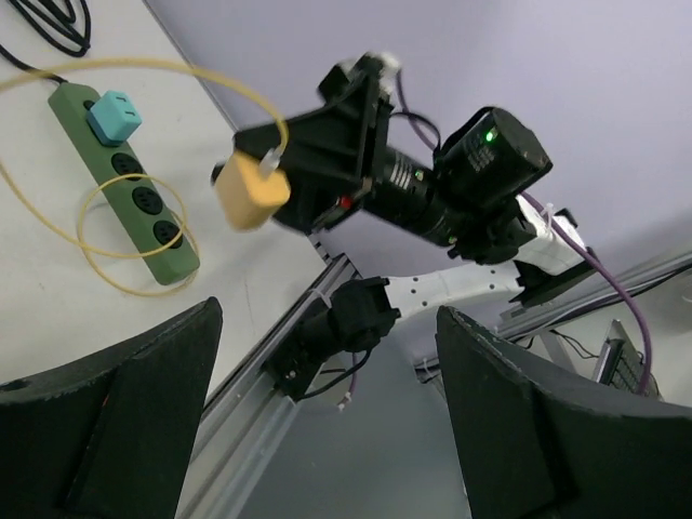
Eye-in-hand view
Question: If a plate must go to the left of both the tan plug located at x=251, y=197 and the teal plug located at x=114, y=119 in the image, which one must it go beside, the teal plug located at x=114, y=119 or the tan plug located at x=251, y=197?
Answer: The teal plug.

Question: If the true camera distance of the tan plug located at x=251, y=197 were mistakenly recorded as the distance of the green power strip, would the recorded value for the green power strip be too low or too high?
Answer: Too low.

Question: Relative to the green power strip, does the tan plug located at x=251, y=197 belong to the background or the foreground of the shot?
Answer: The foreground.

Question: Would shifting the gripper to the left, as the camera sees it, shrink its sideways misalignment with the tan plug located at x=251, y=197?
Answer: Yes.

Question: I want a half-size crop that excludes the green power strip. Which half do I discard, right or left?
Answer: Left.

